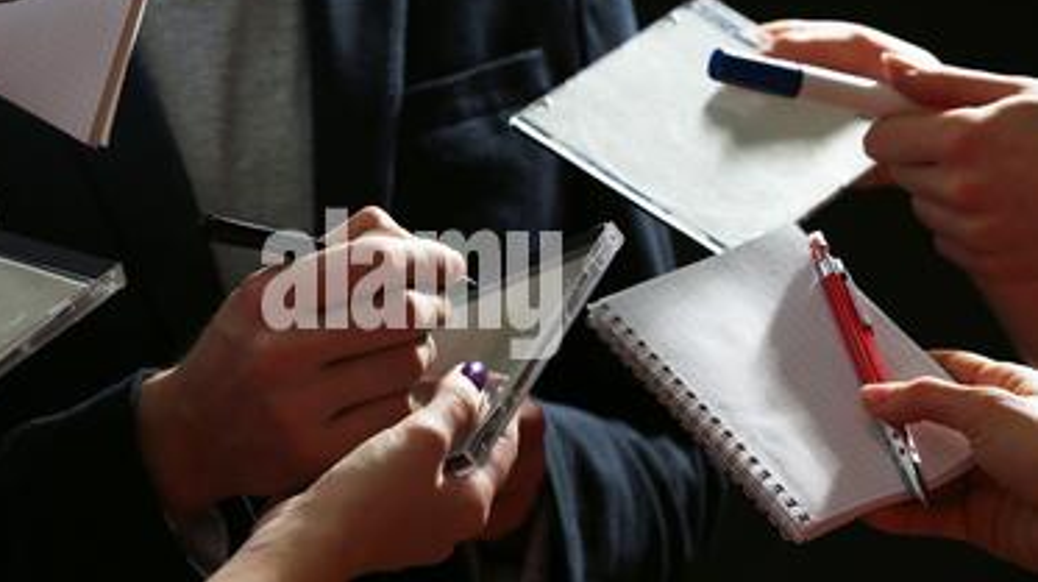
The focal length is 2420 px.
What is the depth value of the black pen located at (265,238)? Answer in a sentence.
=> From the viewpoint of this photo, the black pen located at (265,238) is 103.2 centimeters away.
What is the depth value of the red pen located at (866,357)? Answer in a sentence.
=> From the viewpoint of this photo, the red pen located at (866,357) is 106.6 centimeters away.
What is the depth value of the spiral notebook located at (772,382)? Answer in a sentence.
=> From the viewpoint of this photo, the spiral notebook located at (772,382) is 106.9 centimeters away.
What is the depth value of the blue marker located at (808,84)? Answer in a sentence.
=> From the viewpoint of this photo, the blue marker located at (808,84) is 115.2 centimeters away.
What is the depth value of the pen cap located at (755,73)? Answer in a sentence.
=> From the viewpoint of this photo, the pen cap located at (755,73) is 116.1 centimeters away.
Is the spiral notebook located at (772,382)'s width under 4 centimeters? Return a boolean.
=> False
